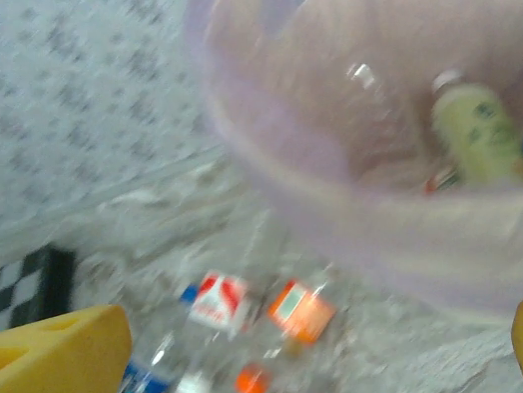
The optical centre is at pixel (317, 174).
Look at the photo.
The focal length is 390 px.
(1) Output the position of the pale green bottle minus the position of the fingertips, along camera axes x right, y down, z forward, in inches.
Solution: (5.0, -2.7, 8.7)
